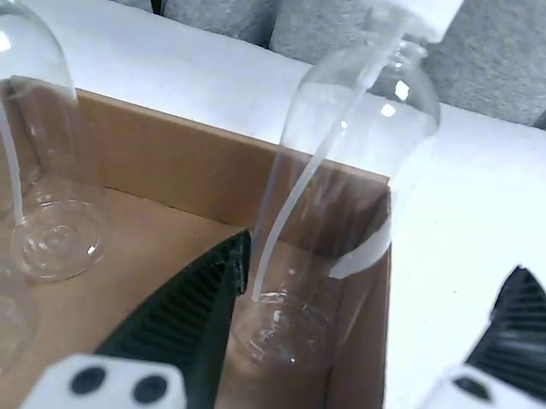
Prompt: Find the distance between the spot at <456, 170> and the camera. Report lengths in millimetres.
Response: 246

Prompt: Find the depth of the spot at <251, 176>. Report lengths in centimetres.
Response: 17.2

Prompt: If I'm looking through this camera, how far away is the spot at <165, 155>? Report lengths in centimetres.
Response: 17.3

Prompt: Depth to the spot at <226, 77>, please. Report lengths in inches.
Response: 11.1

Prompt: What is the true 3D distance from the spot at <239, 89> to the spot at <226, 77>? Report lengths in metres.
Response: 0.017

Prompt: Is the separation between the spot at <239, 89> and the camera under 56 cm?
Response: Yes

